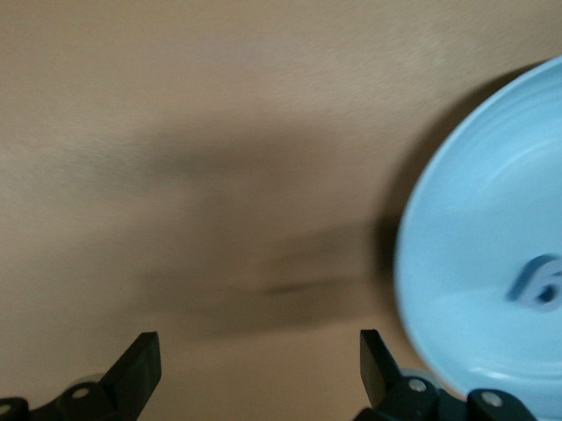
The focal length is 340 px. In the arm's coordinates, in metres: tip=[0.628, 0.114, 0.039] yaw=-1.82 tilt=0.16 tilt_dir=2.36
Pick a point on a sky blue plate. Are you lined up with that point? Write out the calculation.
Sky blue plate: pixel (474, 264)
Spot straight below the gripper: (270, 292)
Gap right in the image: about 0.115 m
Gap up in the image: about 0.022 m
Image right, in the arm's axes = (cos(yaw), sin(yaw)) = (cos(-1.82), sin(-1.82)) = (-0.247, -0.969)
Image up, in the arm's axes = (-sin(yaw), cos(yaw)) = (0.969, -0.247)
Move = gap right * image right + gap up * image up = 0.115 * (-0.247, -0.969) + 0.022 * (0.969, -0.247) = (-0.007, -0.117) m
Target = tip + move = (0.628, 0.114) + (-0.007, -0.117) = (0.621, -0.003) m
Length of the move = sqrt((-0.007)^2 + (-0.117)^2) = 0.117 m
Lined up (within 0.02 m)? 0.117 >= 0.02, so no
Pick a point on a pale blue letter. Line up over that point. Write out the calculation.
Pale blue letter: pixel (537, 284)
Spot straight below the gripper: (270, 292)
Gap right in the image: about 0.147 m
Gap up in the image: about 0.013 m
Image right, in the arm's axes = (cos(yaw), sin(yaw)) = (cos(-1.82), sin(-1.82)) = (-0.247, -0.969)
Image up, in the arm's axes = (-sin(yaw), cos(yaw)) = (0.969, -0.247)
Move = gap right * image right + gap up * image up = 0.147 * (-0.247, -0.969) + 0.013 * (0.969, -0.247) = (-0.024, -0.146) m
Target = tip + move = (0.628, 0.114) + (-0.024, -0.146) = (0.604, -0.032) m
Length of the move = sqrt((-0.024)^2 + (-0.146)^2) = 0.148 m
Lined up before the move (within 0.02 m)? 0.148 >= 0.02, so no
